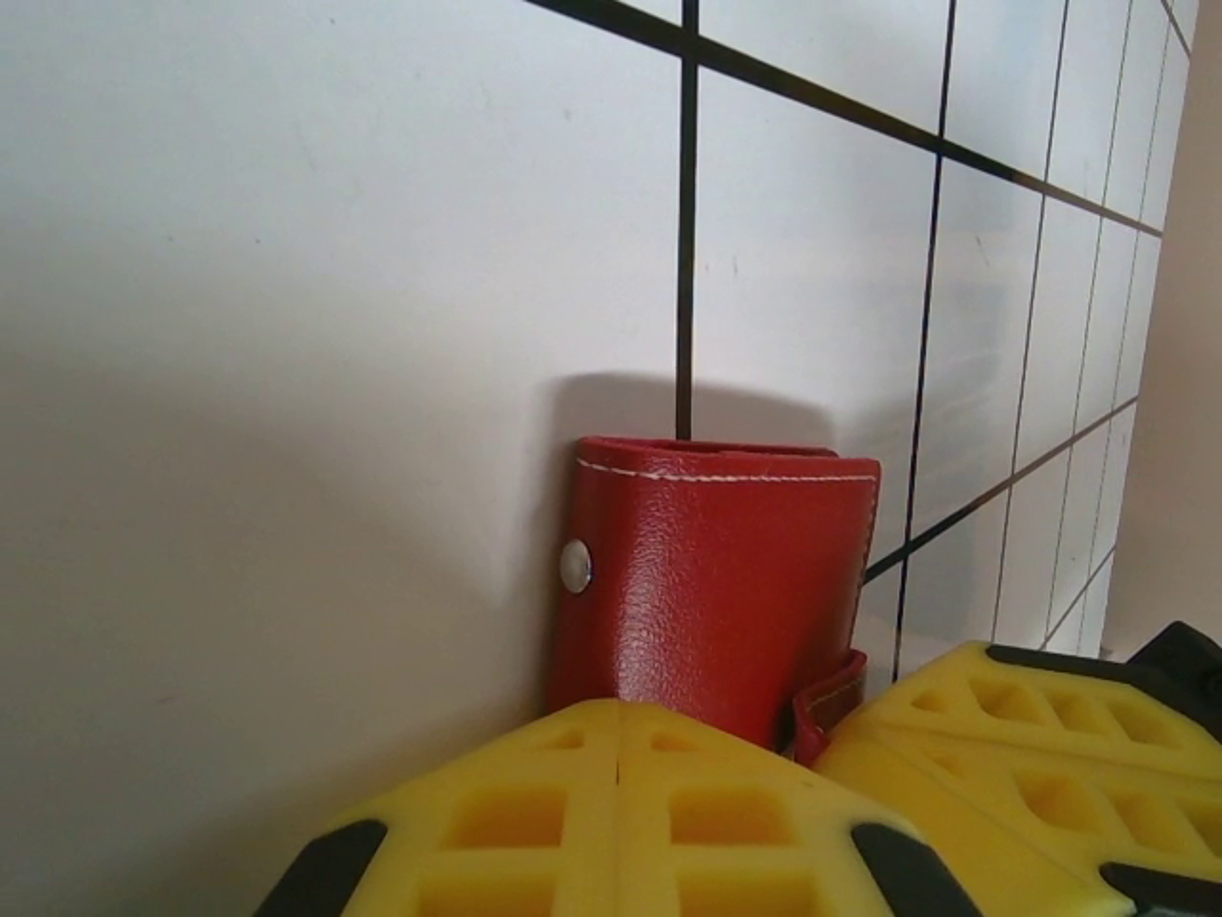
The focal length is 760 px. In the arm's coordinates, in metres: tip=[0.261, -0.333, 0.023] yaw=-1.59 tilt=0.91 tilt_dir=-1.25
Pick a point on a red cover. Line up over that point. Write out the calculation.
Red cover: pixel (715, 610)
Spot straight below the gripper: (550, 707)
Error right in the picture ≈ 0.020 m
Error up in the picture ≈ 0.010 m
Picture right, in the arm's axes = (cos(yaw), sin(yaw)) = (cos(-1.59), sin(-1.59)) = (-0.019, -1.000)
Picture up, in the arm's axes = (-sin(yaw), cos(yaw)) = (1.000, -0.019)
Move = error right * picture right + error up * picture up = 0.020 * (-0.019, -1.000) + 0.010 * (1.000, -0.019) = (0.010, -0.020) m
Target = tip + move = (0.261, -0.333) + (0.010, -0.020) = (0.271, -0.353) m
Distance to move = sqrt(0.010^2 + (-0.020)^2) = 0.022 m
Lined up before the move (within 0.02 m)? 0.022 >= 0.02, so no
